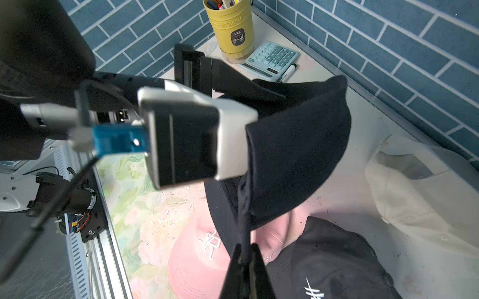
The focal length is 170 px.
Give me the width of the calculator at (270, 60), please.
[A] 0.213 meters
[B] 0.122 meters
B
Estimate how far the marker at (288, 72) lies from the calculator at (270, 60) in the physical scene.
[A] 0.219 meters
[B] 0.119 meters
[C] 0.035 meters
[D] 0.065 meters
D
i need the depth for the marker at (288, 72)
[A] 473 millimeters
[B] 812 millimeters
A
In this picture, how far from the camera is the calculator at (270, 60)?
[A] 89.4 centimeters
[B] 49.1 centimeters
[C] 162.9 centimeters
B
